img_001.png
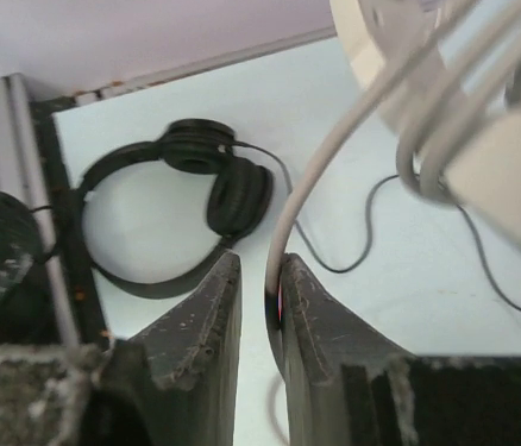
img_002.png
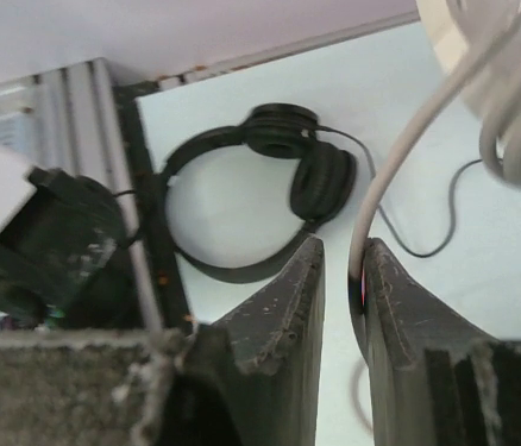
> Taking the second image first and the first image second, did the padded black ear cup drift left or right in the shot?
left
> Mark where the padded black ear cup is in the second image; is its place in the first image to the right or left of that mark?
left
